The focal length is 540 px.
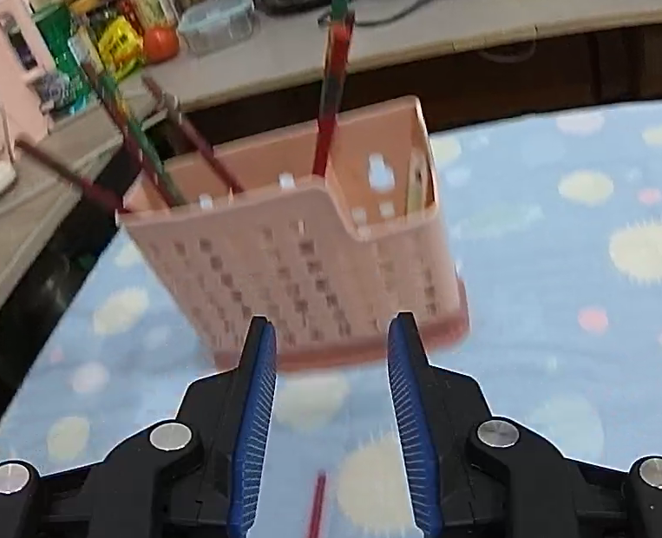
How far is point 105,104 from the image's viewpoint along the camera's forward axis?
0.316 m

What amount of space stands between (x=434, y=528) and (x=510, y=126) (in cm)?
50.2

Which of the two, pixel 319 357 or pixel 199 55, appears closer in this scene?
pixel 319 357

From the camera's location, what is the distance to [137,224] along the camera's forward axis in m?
0.297

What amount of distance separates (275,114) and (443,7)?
33.6 cm

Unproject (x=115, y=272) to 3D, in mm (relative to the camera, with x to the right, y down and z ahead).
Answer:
(-226, 8, 536)

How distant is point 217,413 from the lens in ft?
0.291

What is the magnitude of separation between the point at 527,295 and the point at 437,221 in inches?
4.23

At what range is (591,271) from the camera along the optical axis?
34.3 centimetres

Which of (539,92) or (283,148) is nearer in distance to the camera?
(283,148)

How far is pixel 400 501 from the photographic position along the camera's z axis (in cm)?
27.5

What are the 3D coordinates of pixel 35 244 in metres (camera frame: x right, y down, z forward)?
(-0.318, -0.019, 0.518)

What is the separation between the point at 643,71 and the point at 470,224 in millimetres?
570

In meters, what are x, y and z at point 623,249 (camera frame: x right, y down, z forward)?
(0.209, -0.009, 0.345)

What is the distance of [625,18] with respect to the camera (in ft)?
1.901

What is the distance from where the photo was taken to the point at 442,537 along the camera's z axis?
69 millimetres

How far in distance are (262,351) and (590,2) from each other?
76.0 cm

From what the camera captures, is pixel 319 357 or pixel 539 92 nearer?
pixel 319 357

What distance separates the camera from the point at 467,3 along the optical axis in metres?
0.745

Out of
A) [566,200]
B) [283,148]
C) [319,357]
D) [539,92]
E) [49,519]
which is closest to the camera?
[49,519]

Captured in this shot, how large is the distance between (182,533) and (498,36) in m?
0.697

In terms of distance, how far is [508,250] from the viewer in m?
0.385

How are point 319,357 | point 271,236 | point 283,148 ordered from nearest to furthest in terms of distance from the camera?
point 271,236 → point 283,148 → point 319,357
